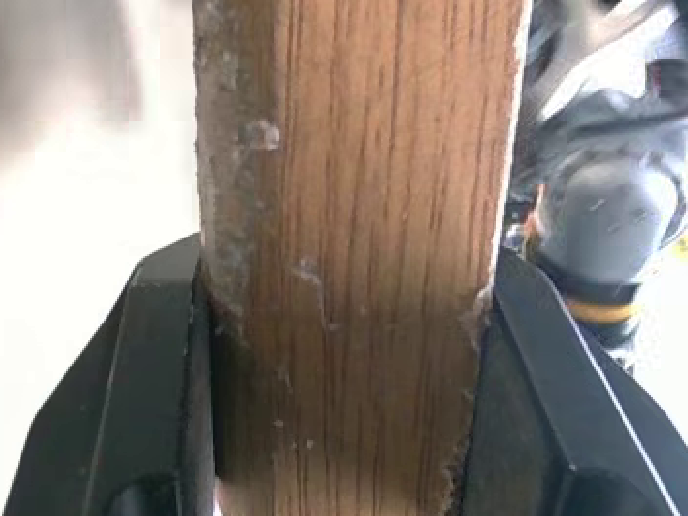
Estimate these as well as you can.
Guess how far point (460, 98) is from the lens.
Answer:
about 65 mm
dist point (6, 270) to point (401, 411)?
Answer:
about 106 mm
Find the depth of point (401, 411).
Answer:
about 78 mm
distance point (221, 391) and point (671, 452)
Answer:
about 41 mm
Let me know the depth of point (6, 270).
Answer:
about 152 mm
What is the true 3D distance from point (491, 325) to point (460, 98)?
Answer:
about 23 mm
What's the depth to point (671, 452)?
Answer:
about 67 mm
